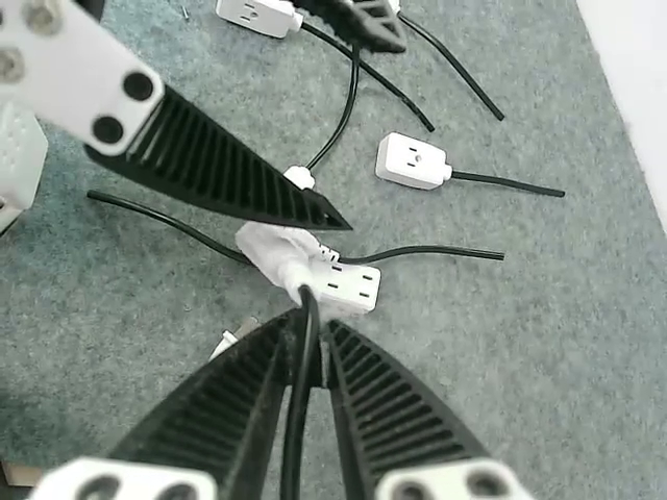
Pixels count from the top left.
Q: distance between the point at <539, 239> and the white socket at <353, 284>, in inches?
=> 7.4 inches.
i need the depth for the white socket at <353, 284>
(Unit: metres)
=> 0.306 metres.
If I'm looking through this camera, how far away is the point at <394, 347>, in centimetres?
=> 32.9 centimetres.
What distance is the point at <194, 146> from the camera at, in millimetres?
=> 112 millimetres.
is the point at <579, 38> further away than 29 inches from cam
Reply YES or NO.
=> NO.
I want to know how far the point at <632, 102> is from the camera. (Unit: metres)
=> 0.461 metres.
